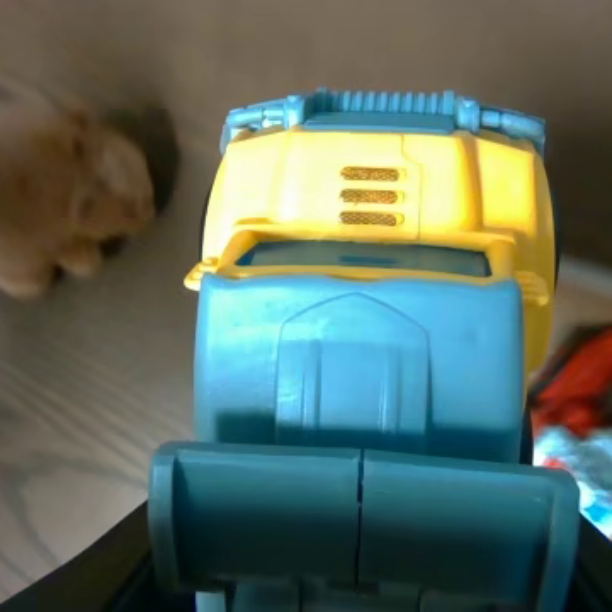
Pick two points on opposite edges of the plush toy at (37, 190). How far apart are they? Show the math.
True size ≈ 8.8 cm
Edge pixels: (5, 107), (69, 272)
Apparent size = √((69 − 5)² + (272 − 107)²) = 177 px
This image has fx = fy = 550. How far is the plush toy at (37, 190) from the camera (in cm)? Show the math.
Depth = focal length × true size / apparent size = 550 × 8.8 / 177 = 27.3 cm
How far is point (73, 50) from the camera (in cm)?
35.5
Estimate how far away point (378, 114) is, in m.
0.094
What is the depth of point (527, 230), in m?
0.085
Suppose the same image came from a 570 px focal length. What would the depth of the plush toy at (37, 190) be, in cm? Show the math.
Depth = focal length × true size / apparent size = 570 × 8.8 / 177 = 28.3 cm
